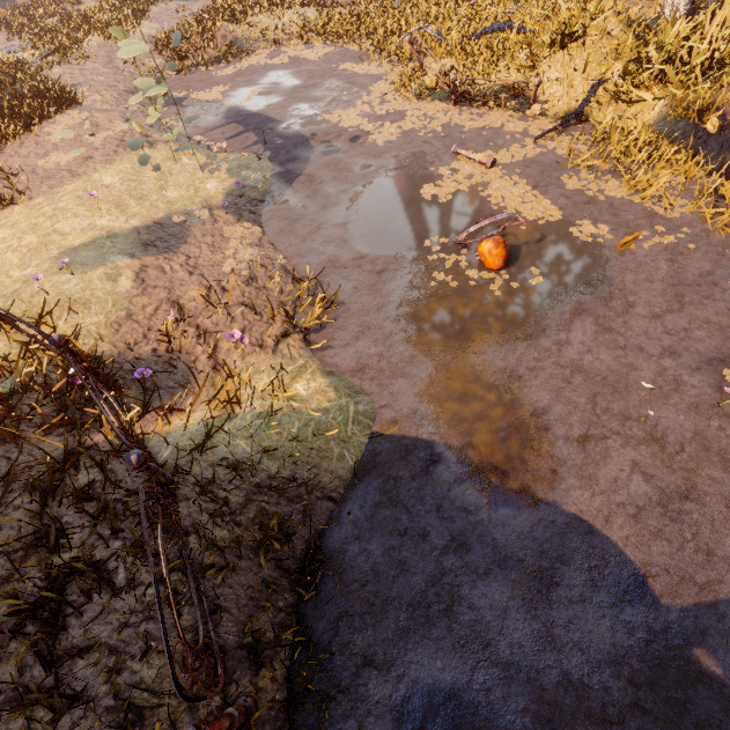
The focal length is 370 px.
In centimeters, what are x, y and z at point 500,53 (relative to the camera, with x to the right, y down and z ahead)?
(369, -850, 1004)

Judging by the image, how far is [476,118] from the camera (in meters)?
9.63

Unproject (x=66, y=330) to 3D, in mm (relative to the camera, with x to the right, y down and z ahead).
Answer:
(-4416, -516, 5494)

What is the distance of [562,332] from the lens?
213 inches

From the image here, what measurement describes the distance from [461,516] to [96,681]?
3.40 metres

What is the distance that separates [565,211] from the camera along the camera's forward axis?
7.10m

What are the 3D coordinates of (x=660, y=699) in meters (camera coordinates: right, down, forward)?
(2.48, 2.81, 3.12)

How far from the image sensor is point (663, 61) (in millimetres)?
8464

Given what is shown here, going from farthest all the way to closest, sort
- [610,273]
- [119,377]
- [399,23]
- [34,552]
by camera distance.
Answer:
[399,23] > [610,273] > [119,377] > [34,552]

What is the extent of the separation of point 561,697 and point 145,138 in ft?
42.1

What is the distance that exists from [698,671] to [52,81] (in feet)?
61.8

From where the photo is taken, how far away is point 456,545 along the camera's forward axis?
3900 millimetres

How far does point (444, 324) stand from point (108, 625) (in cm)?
504

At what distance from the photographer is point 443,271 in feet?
20.9

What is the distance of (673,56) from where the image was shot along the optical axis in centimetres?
859

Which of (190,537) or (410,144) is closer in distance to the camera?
(190,537)

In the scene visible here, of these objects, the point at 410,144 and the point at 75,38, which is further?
the point at 75,38

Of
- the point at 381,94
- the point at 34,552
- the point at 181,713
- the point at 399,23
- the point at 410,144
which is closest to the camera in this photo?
the point at 181,713

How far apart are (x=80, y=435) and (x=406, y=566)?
3697 millimetres

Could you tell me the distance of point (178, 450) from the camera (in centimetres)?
377

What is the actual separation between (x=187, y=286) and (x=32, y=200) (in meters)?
4.67

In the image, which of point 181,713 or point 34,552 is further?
point 34,552

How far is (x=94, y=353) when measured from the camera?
17.7 feet
